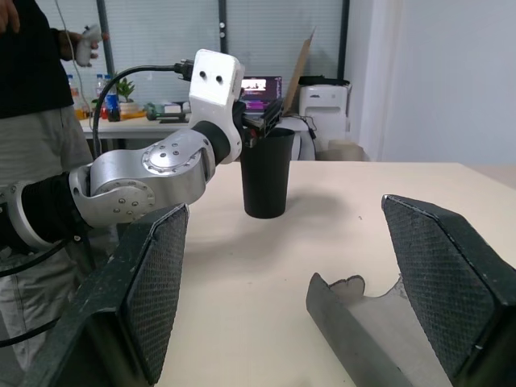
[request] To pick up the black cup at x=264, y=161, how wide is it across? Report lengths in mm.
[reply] 63
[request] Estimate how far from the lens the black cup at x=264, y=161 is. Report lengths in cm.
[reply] 39.7
